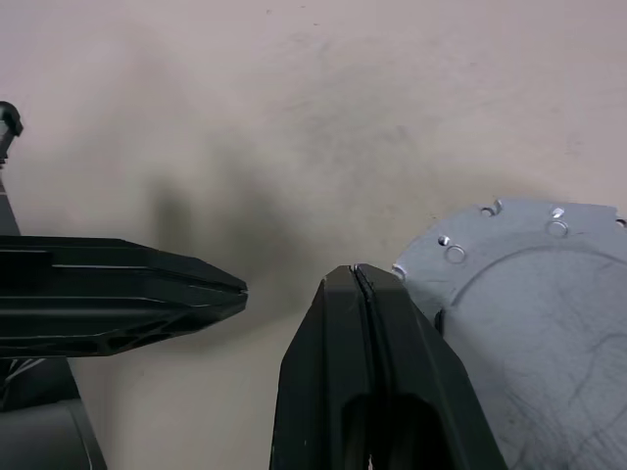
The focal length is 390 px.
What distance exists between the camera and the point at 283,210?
0.161m

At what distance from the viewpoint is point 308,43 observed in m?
0.207

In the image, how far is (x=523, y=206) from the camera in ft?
0.327

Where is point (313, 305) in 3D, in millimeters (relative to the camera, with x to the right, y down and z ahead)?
(1, 14, 80)

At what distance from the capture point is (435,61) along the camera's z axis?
0.188 metres

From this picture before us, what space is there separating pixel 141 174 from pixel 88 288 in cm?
9.5

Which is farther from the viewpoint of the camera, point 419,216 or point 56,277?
point 419,216

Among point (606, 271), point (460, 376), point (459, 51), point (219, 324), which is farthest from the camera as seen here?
point (459, 51)

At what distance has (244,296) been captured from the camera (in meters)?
0.117

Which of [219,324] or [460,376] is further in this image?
[219,324]

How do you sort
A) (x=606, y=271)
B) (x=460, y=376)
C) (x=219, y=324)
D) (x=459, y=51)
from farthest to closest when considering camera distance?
(x=459, y=51) > (x=219, y=324) > (x=606, y=271) > (x=460, y=376)

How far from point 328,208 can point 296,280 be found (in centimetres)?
3.4

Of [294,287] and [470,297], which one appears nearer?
[470,297]

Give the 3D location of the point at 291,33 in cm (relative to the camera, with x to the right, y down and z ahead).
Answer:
(-1.0, -11.1, 21.3)

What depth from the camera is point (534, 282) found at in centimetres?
8.7

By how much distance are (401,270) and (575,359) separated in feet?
0.132

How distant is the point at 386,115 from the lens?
0.581 feet

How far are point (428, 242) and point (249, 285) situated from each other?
73 mm

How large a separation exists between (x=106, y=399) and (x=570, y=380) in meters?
0.141

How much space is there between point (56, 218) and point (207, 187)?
72 mm

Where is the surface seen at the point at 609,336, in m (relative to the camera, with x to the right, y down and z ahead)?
(0.061, 0.021, 0.078)

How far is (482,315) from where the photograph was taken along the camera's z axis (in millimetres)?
86

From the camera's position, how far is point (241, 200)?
16.6 cm
